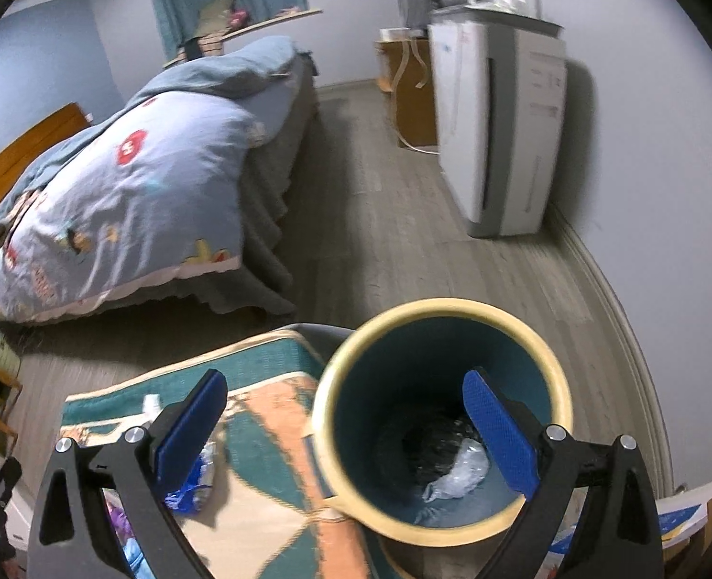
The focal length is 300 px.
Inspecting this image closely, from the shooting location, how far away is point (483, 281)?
66.9 centimetres

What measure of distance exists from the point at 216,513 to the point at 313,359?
234 millimetres

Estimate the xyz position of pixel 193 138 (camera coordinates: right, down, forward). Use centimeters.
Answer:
(-23.1, -21.8, 33.5)

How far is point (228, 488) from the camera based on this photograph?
0.246 meters

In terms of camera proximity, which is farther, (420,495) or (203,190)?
(420,495)

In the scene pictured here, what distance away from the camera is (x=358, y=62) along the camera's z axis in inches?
84.25

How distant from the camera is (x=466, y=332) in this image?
334 mm

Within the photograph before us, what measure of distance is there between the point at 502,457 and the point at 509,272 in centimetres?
70.1

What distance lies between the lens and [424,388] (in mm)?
444

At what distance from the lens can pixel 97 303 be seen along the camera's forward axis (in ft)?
1.649

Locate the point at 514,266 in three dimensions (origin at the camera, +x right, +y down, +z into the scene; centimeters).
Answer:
(41.1, -5.9, 68.4)

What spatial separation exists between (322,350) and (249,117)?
1.267ft

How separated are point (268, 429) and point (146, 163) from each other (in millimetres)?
414

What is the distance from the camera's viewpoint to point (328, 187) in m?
1.053

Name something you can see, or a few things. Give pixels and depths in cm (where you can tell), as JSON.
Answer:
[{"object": "bin", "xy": [554, 376], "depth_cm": 24.5}, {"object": "clear bag", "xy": [459, 472]}]

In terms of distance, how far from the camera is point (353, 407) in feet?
1.068

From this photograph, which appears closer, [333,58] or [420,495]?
[420,495]

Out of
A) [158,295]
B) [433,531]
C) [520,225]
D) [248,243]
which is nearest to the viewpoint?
[433,531]
